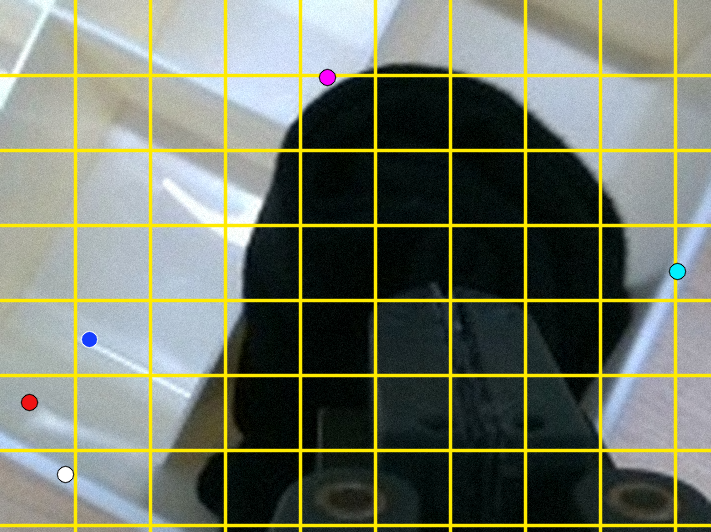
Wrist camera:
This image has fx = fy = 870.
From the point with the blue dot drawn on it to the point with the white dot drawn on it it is eight centimetres.
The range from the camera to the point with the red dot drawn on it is sixteen centimetres.
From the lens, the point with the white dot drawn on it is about twelve centimetres away.
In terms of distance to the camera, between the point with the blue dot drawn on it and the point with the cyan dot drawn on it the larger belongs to the point with the blue dot drawn on it.
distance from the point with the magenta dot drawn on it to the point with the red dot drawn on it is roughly ten centimetres
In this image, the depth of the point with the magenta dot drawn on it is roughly twenty-one centimetres.
